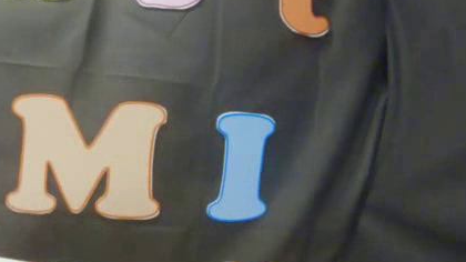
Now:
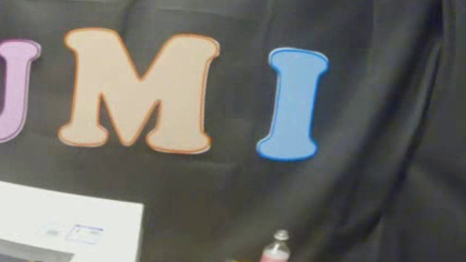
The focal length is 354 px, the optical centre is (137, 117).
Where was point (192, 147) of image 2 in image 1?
[141, 213]
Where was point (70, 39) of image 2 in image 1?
[17, 105]
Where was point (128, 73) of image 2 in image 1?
[75, 141]
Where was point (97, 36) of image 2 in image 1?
[44, 102]
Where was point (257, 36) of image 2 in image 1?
[205, 101]
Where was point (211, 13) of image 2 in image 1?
[159, 79]
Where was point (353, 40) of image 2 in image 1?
[300, 99]
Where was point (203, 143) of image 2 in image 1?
[152, 209]
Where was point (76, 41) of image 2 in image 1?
[23, 107]
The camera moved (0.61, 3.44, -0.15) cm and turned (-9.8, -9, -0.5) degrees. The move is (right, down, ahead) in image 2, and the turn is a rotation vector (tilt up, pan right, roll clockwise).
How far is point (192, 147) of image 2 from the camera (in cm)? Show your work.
Same point in image 1: (141, 213)
Lens distortion: too large to triangulate
Depth ≈ 86.0 cm
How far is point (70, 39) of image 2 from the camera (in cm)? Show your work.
Same point in image 1: (17, 105)
Lens distortion: too large to triangulate
Depth ≈ 85.7 cm
